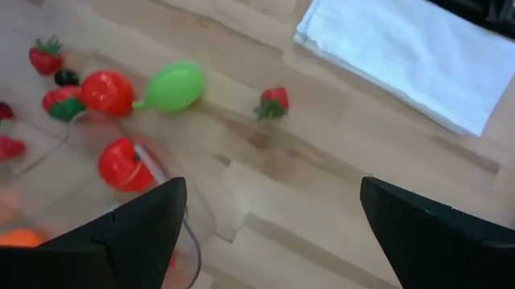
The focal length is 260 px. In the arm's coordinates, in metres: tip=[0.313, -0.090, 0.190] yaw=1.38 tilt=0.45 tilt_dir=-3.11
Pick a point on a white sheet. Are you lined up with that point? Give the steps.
White sheet: pixel (407, 58)
Spot straight below the gripper: (283, 173)
Error right in the picture ≈ 0.143 m
Error up in the picture ≈ 0.134 m
Picture right, in the arm's axes = (cos(yaw), sin(yaw)) = (cos(1.38), sin(1.38)) = (0.190, 0.982)
Picture up, in the arm's axes = (-sin(yaw), cos(yaw)) = (-0.982, 0.190)
Move = error right * picture right + error up * picture up = 0.143 * (0.190, 0.982) + 0.134 * (-0.982, 0.190) = (-0.104, 0.166) m
Goal = tip + move = (0.313, -0.090) + (-0.104, 0.166) = (0.209, 0.076) m
Distance to move = sqrt((-0.104)^2 + 0.166^2) = 0.196 m
Lined up (within 0.02 m)? 0.196 >= 0.02, so no
